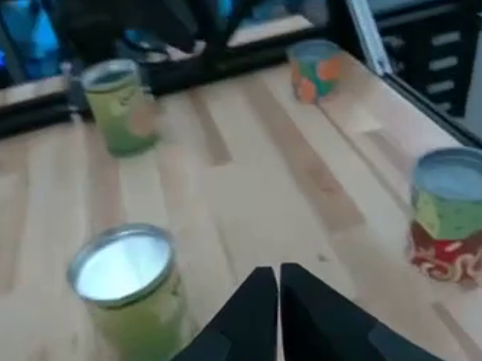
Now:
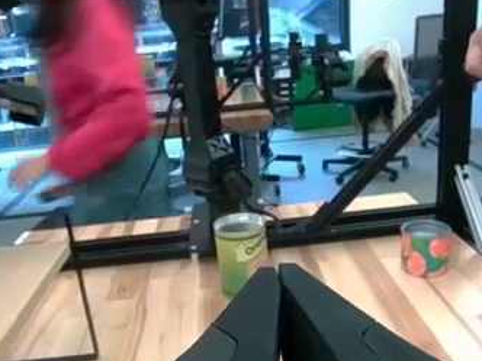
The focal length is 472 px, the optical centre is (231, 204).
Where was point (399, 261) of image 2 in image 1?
[290, 90]
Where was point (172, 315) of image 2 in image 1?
[57, 184]
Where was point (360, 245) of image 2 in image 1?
[250, 79]
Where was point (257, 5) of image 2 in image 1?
out of view
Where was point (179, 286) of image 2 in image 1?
[63, 152]
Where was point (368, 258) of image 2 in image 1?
[259, 92]
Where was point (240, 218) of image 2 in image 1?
[110, 66]
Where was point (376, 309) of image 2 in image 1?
[269, 147]
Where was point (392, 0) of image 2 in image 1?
out of view
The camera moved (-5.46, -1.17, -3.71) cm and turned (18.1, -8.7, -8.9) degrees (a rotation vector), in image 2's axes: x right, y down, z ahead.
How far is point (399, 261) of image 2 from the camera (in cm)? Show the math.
Same point in image 1: (290, 90)
Lens distortion: small
With the camera's turn undone = (290, 90) rotated by (-18.1, 8.7, 8.9) degrees = (369, 256)
Shift in x = 369 - 399 = -30 px
Pixels from centre = 369 - 231 = 138 px
Depth = (focal length * move right - pixels from centre * move ahead) / shift = (472 * (-5.46) - 138 * (-3.71)) / (-30) = (-2577.12 - (-511.98)) / (-30) = -2065.14 / (-30) = 68.8 cm
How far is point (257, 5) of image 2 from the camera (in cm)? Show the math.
Same point in image 1: out of view, so can't triangulate
Estimated depth ≈ 253.3 cm
